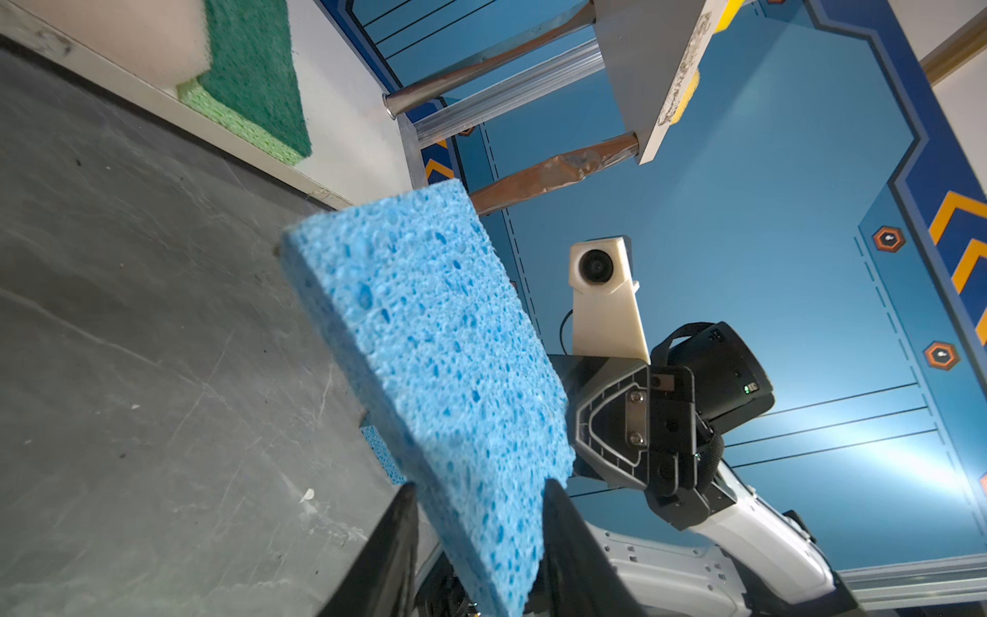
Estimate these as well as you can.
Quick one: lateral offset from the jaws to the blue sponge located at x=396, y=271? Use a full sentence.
With respect to the gripper tips, the lateral displacement of the blue sponge located at x=396, y=271 is 2.4 centimetres left.
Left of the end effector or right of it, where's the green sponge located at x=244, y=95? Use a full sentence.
In this image, the green sponge located at x=244, y=95 sits on the gripper's left.
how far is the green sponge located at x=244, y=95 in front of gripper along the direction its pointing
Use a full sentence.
The remaining forward travel before the fingers are even with the green sponge located at x=244, y=95 is 15.2 centimetres.
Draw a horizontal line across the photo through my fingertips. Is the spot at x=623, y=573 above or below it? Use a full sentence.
In the photo, the spot at x=623, y=573 is below the fingertips.
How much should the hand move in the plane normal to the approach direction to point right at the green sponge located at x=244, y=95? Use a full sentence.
The sideways and vertical offset from the gripper's axis to the green sponge located at x=244, y=95 is 12.8 centimetres left and 9.8 centimetres up.
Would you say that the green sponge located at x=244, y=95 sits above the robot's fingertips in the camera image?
Yes.
